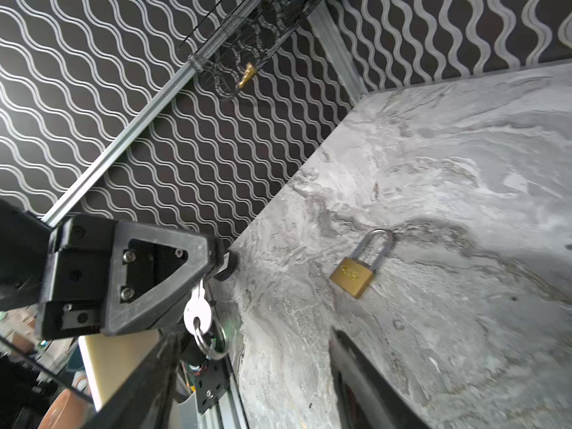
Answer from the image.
**Question:** Distance from camera to the small silver key at (196, 310): does it exceed 8 inches? True or false?
**Answer:** False

**Question:** Distance of the spot at (98, 222) relative to the small silver key at (196, 310)? Round it. Say it as you would aloud.
**Answer:** Three inches

**Question:** quick check: the spot at (205, 165) or the steel shackle at (389, 247) closer to cam?
**Answer:** The steel shackle at (389, 247)

**Question:** Tell me the distance between the spot at (136, 272) and the steel shackle at (389, 247). Round it. Say it as you would aloud.
**Answer:** Fourteen inches

**Question:** For this image, determine the depth of the spot at (237, 256). Round it. Say it as you would aloud.
**Answer:** Twenty-six inches

**Question:** How far is the spot at (448, 203) away from the spot at (237, 256)? Round it. Say it as you would aloud.
**Answer:** Eighteen inches

**Question:** how far away is the spot at (205, 165) from the spot at (381, 152)
Round it. Say it as you would aloud.
**Answer:** Eighteen inches

